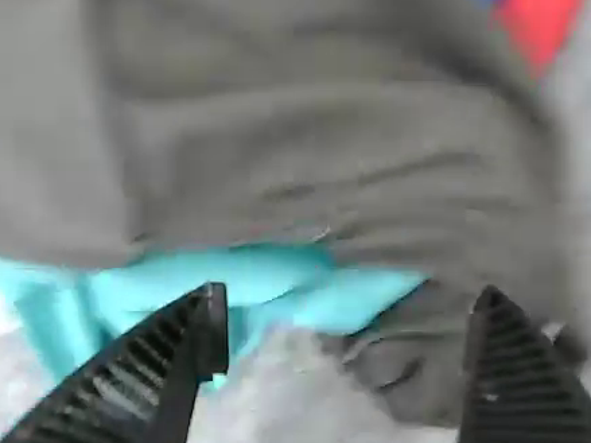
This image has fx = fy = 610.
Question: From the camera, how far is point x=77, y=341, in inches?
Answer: Its depth is about 9.7 inches.

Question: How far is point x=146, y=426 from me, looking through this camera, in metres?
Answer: About 0.090 metres from the camera.

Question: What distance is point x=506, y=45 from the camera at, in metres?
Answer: Depth: 0.225 metres.

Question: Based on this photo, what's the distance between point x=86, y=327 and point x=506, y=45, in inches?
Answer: About 7.6 inches, straight-line.

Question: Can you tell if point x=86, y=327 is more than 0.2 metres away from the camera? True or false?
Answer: True

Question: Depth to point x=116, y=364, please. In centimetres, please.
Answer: Somewhere near 10.1 centimetres.

